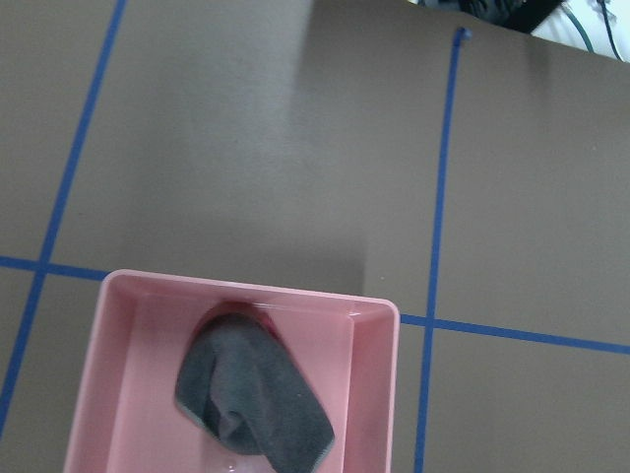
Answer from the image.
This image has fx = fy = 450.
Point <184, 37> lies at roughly 20.4 in from the camera.
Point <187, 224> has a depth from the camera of 18.8 in.
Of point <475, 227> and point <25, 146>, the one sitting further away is point <475, 227>.
